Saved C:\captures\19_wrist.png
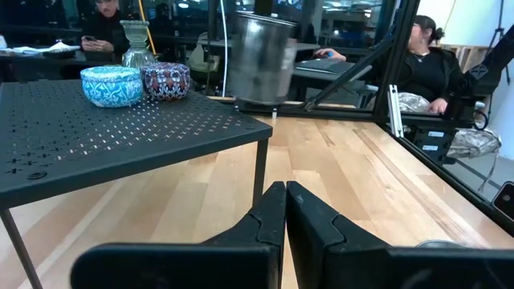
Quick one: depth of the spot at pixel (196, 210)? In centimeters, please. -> 35.0 cm
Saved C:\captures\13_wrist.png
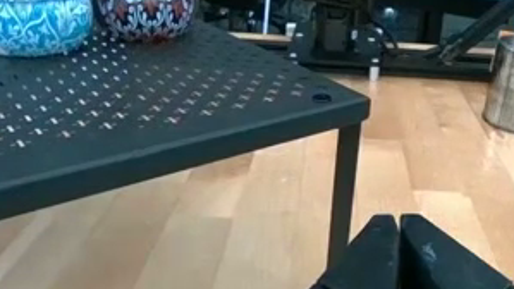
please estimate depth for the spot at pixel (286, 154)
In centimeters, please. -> 51.4 cm
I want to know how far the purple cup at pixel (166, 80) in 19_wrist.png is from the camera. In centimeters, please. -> 32.1 cm
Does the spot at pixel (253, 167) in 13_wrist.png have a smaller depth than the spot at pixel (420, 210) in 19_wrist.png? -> no
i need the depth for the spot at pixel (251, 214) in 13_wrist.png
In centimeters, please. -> 42.5 cm
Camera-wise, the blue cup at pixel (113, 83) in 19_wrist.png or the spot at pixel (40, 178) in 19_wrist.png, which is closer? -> the spot at pixel (40, 178) in 19_wrist.png
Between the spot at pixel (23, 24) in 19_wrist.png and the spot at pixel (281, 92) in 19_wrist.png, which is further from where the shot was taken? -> the spot at pixel (23, 24) in 19_wrist.png
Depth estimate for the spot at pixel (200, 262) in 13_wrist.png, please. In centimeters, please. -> 37.5 cm
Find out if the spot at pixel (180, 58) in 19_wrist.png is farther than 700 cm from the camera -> no
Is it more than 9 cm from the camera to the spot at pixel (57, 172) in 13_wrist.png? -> yes
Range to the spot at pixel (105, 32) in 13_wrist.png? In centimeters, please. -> 36.7 cm
